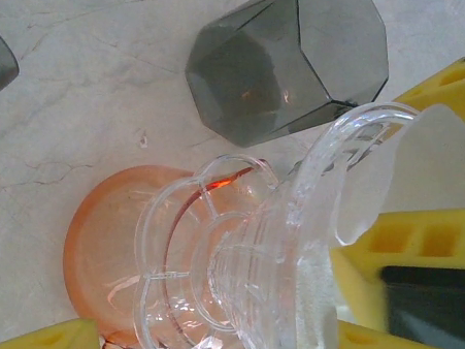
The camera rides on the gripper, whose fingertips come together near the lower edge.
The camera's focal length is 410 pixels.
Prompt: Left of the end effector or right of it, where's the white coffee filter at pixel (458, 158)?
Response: Right

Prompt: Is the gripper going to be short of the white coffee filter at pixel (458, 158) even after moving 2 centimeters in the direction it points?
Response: Yes

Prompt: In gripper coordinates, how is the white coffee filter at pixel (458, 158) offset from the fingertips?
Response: 7.9 centimeters right / 2.6 centimeters up / 4.7 centimeters forward

